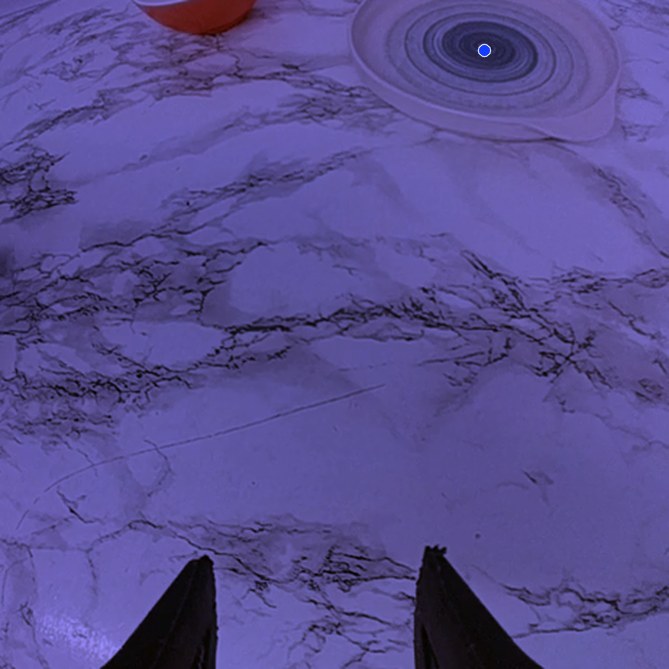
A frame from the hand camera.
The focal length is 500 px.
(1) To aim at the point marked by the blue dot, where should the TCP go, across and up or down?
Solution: 118 millimetres to the right; 130 millimetres up
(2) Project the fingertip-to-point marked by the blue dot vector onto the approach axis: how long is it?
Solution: approximately 278 millimetres
